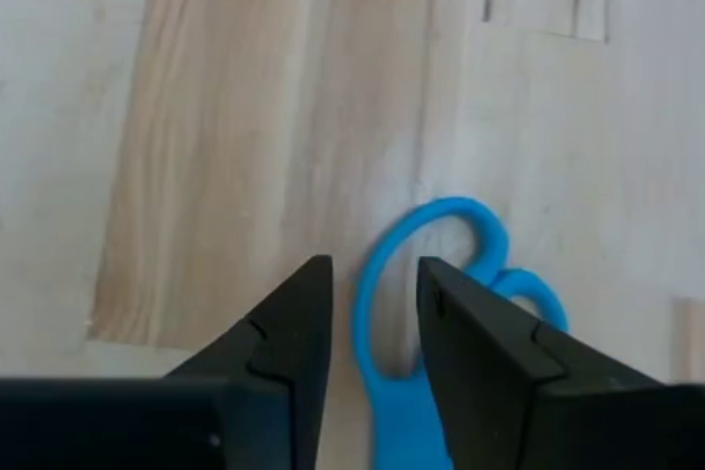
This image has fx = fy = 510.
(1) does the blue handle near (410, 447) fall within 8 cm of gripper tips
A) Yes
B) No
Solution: A
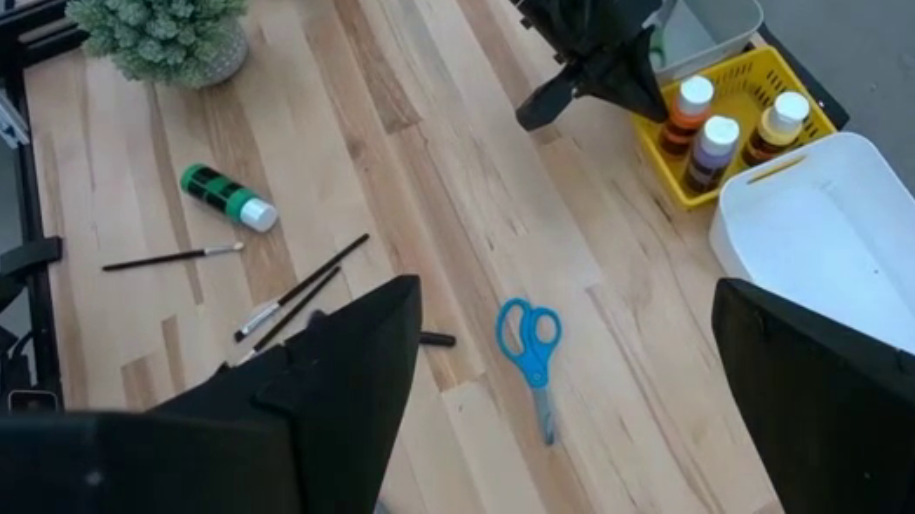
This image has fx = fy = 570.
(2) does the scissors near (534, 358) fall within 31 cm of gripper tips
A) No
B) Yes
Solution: A
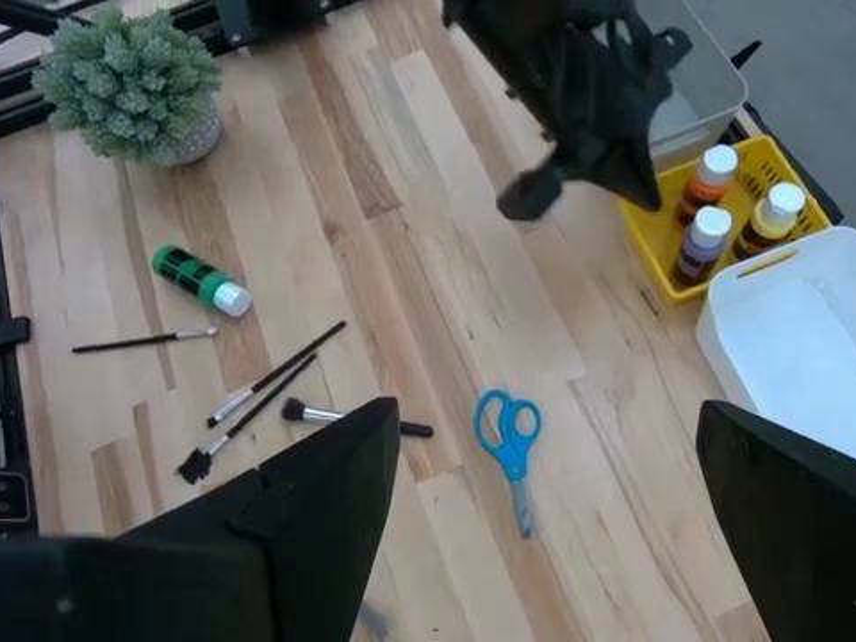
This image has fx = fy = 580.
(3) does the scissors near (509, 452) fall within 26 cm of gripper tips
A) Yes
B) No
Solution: B
